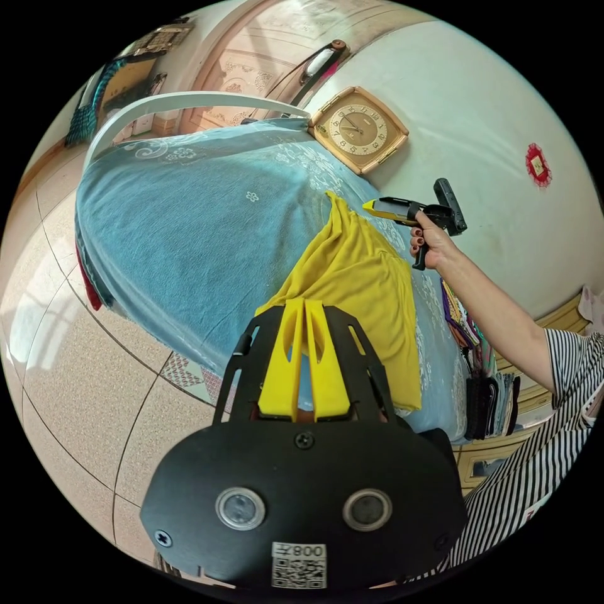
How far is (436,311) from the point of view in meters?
0.72

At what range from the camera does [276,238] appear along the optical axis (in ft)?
0.85

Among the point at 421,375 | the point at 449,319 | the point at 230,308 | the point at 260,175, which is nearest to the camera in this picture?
the point at 230,308

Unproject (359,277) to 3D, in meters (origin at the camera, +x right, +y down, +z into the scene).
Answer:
(0.099, -0.053, 0.312)

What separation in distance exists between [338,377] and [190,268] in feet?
0.61

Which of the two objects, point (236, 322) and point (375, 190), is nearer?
point (236, 322)

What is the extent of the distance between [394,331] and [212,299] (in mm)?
318

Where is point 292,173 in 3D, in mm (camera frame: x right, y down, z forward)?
(-34, -341, 377)

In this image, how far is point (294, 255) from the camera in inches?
10.64

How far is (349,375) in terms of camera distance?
0.07m

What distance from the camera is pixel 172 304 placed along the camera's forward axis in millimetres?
161

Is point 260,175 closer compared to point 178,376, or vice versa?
point 260,175

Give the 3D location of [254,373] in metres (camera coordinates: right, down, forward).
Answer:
(-0.023, 0.030, 0.073)

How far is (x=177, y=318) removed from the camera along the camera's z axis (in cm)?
16.6

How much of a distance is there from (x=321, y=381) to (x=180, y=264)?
19.0cm

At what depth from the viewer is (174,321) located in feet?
0.56

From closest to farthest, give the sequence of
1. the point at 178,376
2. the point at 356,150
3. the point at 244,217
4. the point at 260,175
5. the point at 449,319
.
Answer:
the point at 244,217 < the point at 260,175 < the point at 178,376 < the point at 356,150 < the point at 449,319

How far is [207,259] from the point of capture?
18.4cm

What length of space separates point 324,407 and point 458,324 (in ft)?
3.63

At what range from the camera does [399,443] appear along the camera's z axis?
0.04 m

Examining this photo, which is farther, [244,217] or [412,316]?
[412,316]

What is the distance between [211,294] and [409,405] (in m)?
0.38

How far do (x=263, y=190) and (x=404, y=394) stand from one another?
47.2 centimetres
